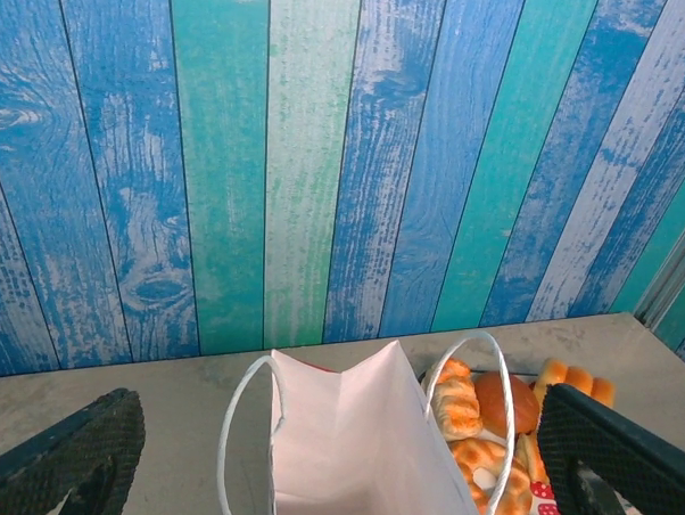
the spot at pixel (629, 450) z distance from camera (centimetres) ... 6.6
the spot at pixel (641, 129) depth (centimetres) ... 63.8
farther from camera (the spot at pixel (676, 336) vs the spot at pixel (195, 238)) ... spot at pixel (676, 336)
the spot at pixel (632, 373) distance to camera (centimetres) ... 72.2
depth reading for the spot at pixel (535, 446) (centimetres) ... 54.9
spatial distance the spot at pixel (632, 373) to the spot at pixel (629, 450) (centimetres) ... 79.9
